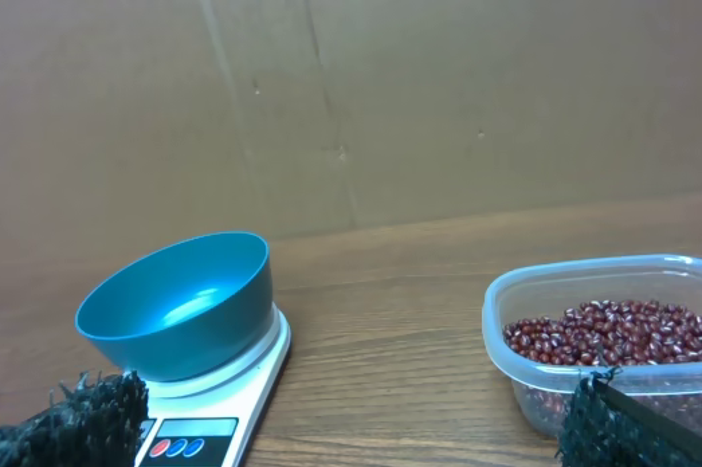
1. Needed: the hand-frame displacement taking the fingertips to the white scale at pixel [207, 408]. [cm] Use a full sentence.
The hand-frame displacement from the fingertips to the white scale at pixel [207, 408] is 12.1 centimeters to the left, 19.2 centimeters down and 18.3 centimeters forward.
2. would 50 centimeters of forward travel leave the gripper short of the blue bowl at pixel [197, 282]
No.
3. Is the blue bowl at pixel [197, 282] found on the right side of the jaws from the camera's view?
No.
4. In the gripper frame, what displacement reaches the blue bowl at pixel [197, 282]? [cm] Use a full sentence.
In the end effector's own frame, reaching the blue bowl at pixel [197, 282] takes a move of 17.2 centimeters to the left, 15.9 centimeters down and 32.3 centimeters forward.
